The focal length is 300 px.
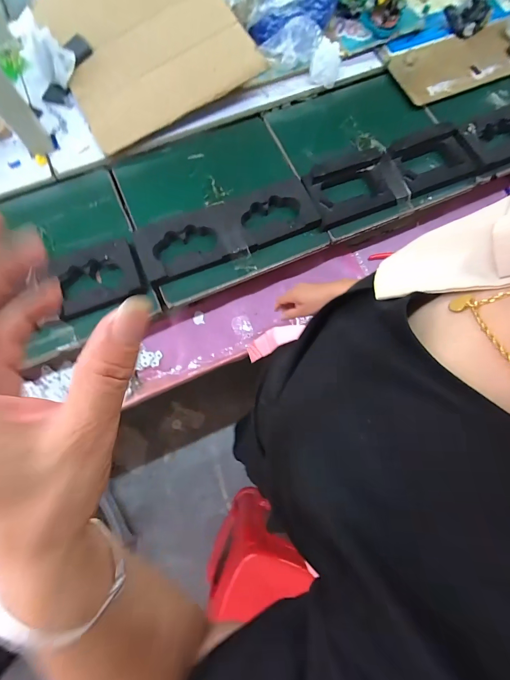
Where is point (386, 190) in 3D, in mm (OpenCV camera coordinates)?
(296, -336, 679)

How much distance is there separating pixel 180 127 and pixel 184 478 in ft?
3.897

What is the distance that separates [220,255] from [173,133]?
34.2cm

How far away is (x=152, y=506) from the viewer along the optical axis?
1167 mm

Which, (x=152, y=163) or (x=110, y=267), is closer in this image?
(x=110, y=267)

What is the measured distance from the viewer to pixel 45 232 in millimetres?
669

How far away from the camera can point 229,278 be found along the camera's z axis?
2.150 ft

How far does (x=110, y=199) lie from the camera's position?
0.699m

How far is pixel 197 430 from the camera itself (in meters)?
1.279

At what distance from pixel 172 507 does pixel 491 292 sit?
129.5 centimetres

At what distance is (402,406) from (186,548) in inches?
48.49

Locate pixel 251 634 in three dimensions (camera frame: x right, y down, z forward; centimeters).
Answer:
(-0.2, 17.1, 17.6)

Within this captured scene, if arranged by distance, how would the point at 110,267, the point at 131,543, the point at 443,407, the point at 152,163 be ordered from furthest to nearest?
the point at 131,543 → the point at 152,163 → the point at 110,267 → the point at 443,407

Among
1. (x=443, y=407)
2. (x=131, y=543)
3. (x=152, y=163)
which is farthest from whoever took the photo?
(x=131, y=543)

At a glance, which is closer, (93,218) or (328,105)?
(93,218)

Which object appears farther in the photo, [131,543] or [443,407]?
[131,543]

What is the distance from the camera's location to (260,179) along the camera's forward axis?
78.0cm

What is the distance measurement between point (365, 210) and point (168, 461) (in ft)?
3.739

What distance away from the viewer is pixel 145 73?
0.740 meters

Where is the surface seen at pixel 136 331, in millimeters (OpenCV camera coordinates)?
(-43, -3, 109)

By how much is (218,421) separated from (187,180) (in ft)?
2.962

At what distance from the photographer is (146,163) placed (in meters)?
0.721

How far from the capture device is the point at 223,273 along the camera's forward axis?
0.652 meters
